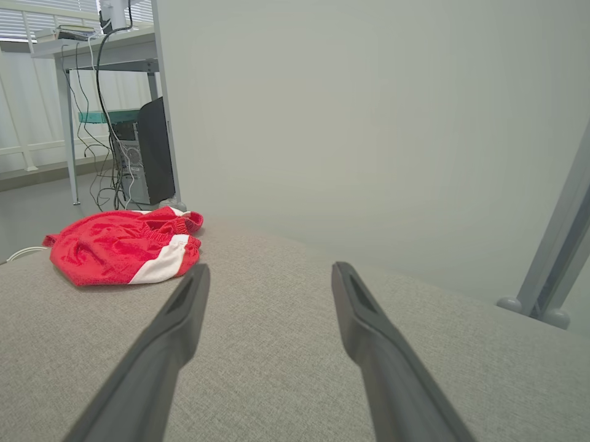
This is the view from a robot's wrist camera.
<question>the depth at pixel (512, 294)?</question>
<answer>59.5cm</answer>
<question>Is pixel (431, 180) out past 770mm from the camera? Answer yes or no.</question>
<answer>no</answer>
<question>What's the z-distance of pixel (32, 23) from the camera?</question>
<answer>166.3cm</answer>
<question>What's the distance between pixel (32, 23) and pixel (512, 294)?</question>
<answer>256.4cm</answer>
